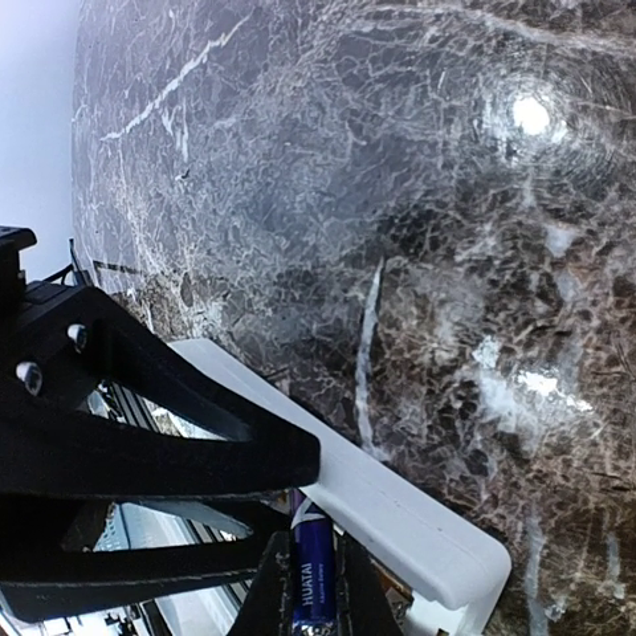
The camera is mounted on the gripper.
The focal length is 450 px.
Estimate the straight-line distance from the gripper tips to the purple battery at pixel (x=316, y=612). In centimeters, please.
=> 2.0
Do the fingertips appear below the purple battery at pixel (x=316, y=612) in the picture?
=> no
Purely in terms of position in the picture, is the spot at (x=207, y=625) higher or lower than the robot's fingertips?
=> lower
